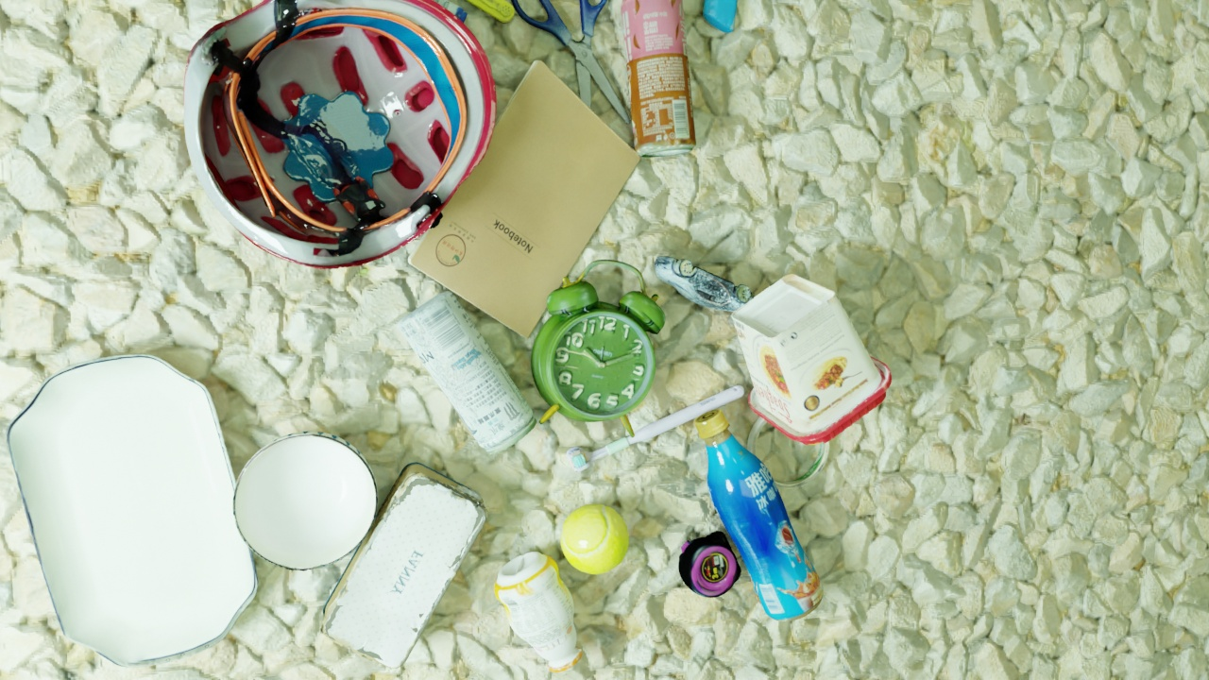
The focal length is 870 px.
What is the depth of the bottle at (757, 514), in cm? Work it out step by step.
Opposite edges: (708, 412), (802, 615)
Real span ≈ 22.1 cm
Span in pixels = √((802 - 708)² + (615 - 412)²) = 224 px
Depth = focal length × real span / span in pixels = 870 × 22.1 / 224 = 85.8 cm
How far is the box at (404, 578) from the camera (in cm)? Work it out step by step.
Opposite edges: (452, 480), (353, 650)
Real span ≈ 17.8 cm
Span in pixels = √((452 - 353)² + (650 - 480)²) = 197 px
Depth = focal length × real span / span in pixels = 870 × 17.8 / 197 = 78.6 cm
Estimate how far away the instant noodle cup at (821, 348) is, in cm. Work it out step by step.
Opposite edges: (754, 296), (848, 427)
Real span ≈ 15.1 cm
Span in pixels = √((848 - 754)² + (427 - 296)²) = 161 px
Depth = focal length × real span / span in pixels = 870 × 15.1 / 161 = 81.6 cm
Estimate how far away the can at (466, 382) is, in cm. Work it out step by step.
Opposite edges: (421, 305), (517, 442)
Real span ≈ 15.1 cm
Span in pixels = √((517 - 421)² + (442 - 305)²) = 167 px
Depth = focal length × real span / span in pixels = 870 × 15.1 / 167 = 78.7 cm
